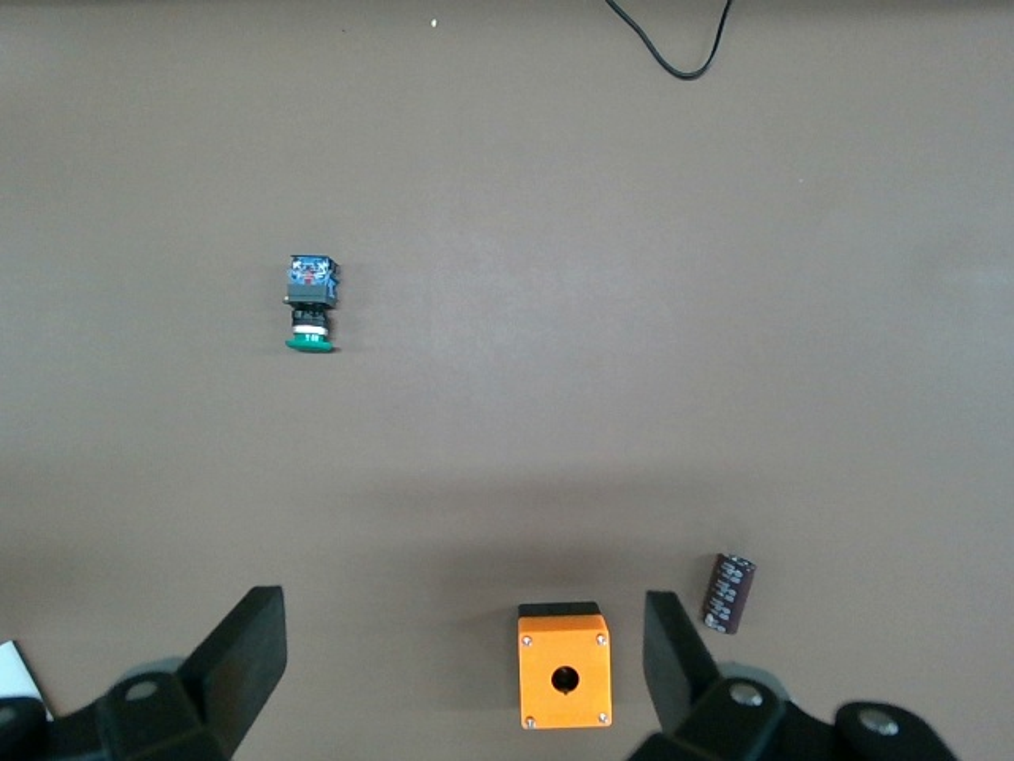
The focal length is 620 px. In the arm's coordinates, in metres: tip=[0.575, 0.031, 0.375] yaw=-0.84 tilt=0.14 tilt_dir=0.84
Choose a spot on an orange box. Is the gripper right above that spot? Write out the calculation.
Orange box: pixel (564, 642)
Where the gripper would land: (501, 459)
Error right in the image: about 0.050 m
Error up in the image: about -0.142 m
Image right, in the arm's axes = (cos(yaw), sin(yaw)) = (cos(-0.84), sin(-0.84)) = (0.667, -0.745)
Image up, in the arm's axes = (-sin(yaw), cos(yaw)) = (0.745, 0.667)
Move = error right * image right + error up * image up = 0.050 * (0.667, -0.745) + (-0.142) * (0.745, 0.667) = (-0.072, -0.132) m
New position = tip + move = (0.575, 0.031) + (-0.072, -0.132) = (0.503, -0.101) m
Distance to move = sqrt((-0.072)^2 + (-0.132)^2) = 0.150 m
Lined up (within 0.02 m)? 0.150 >= 0.02, so no
